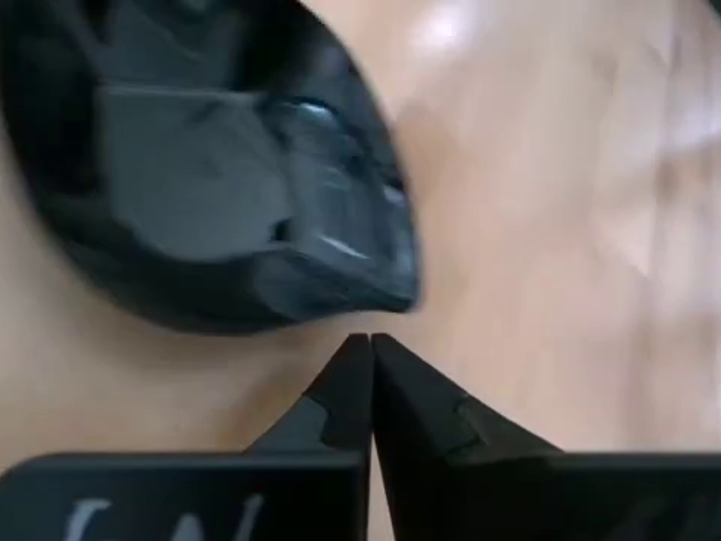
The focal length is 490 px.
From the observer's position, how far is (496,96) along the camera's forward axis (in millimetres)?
205

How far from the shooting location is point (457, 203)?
0.169 m

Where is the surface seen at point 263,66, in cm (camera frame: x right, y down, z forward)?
(-2.1, -4.5, 10.6)

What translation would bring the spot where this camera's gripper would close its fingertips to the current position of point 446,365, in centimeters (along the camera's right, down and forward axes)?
(2.2, 0.7, 3.3)

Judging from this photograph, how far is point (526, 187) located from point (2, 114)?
171mm

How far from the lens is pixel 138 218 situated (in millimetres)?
83

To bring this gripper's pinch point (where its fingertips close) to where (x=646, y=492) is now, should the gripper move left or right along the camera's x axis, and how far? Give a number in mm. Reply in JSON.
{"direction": "right", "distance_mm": 18}

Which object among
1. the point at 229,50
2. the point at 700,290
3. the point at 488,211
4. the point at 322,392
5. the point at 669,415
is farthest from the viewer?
the point at 700,290

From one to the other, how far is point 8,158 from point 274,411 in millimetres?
78

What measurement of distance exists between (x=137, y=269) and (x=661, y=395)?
0.665ft

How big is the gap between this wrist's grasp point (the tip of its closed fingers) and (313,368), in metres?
0.018

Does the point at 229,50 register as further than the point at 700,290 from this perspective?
No

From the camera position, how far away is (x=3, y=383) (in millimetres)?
84

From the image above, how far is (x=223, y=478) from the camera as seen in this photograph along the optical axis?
0.033m

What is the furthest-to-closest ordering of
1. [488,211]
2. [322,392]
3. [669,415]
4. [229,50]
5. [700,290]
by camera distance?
[700,290] → [669,415] → [488,211] → [229,50] → [322,392]

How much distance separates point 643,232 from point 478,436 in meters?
0.214

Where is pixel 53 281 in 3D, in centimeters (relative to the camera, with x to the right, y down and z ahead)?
(-6.2, 0.2, 9.4)

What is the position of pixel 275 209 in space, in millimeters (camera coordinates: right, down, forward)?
(-17, -12, 96)

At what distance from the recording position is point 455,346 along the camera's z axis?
0.483 feet

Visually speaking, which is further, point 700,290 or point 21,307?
point 700,290

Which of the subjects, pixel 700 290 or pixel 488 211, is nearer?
pixel 488 211

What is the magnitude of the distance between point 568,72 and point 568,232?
0.098m

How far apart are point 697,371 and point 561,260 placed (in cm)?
9.1

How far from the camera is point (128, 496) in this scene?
33mm

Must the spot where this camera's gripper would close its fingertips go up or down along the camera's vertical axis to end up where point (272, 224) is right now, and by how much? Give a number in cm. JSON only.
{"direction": "up", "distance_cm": 2.9}

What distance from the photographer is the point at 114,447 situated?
90 mm

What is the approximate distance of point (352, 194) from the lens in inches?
4.29
